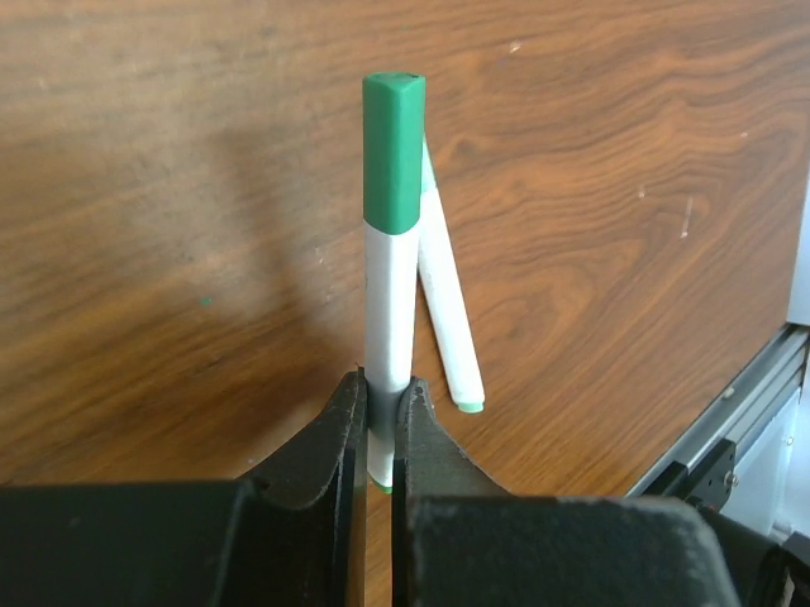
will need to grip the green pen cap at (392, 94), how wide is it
1.2 centimeters
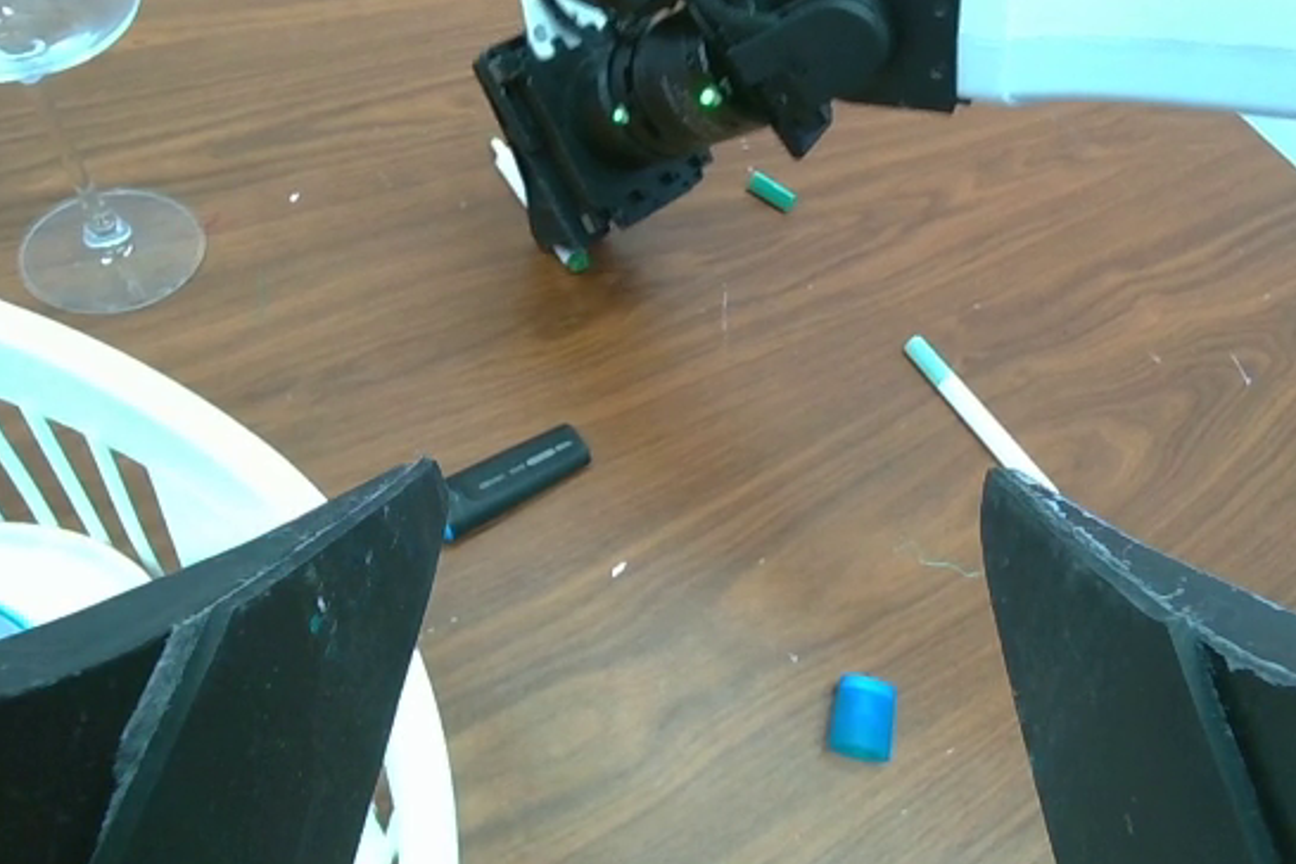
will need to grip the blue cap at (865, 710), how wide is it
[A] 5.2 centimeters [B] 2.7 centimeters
B
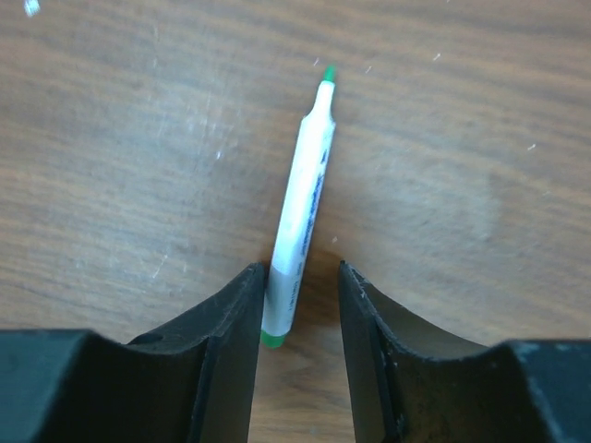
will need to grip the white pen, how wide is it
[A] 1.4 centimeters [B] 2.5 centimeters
A
